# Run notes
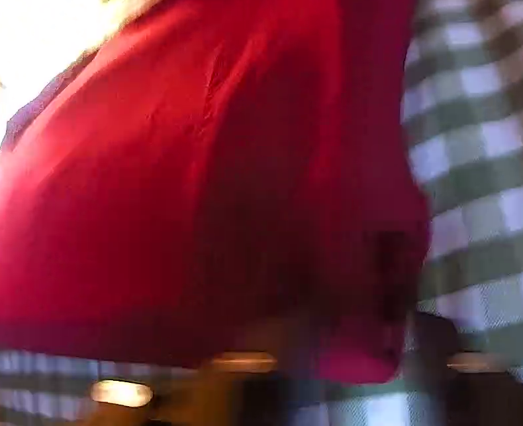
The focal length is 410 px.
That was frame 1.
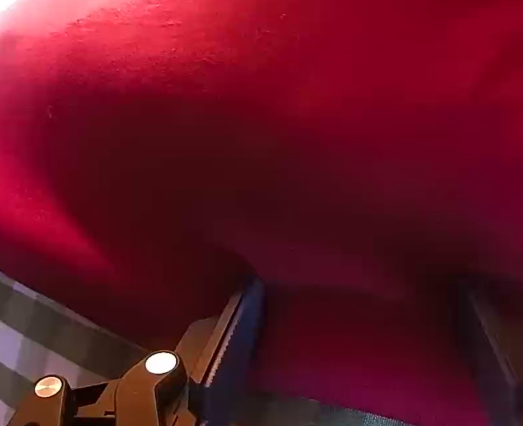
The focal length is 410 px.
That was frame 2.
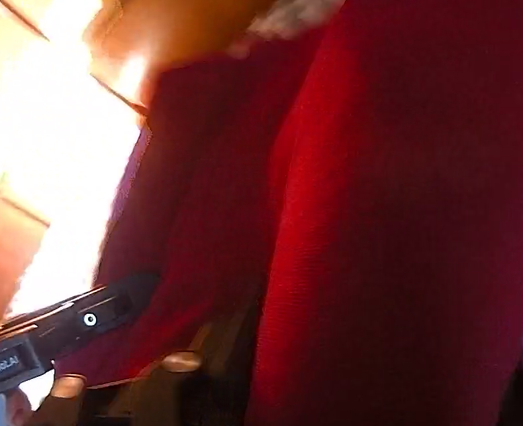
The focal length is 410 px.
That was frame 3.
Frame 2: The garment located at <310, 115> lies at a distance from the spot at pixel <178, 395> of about 8.3 cm.
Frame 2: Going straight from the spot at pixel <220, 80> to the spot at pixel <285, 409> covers 10.1 cm.
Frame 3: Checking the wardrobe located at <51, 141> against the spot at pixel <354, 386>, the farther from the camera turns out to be the wardrobe located at <51, 141>.
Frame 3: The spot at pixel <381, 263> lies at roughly 7.2 cm from the camera.
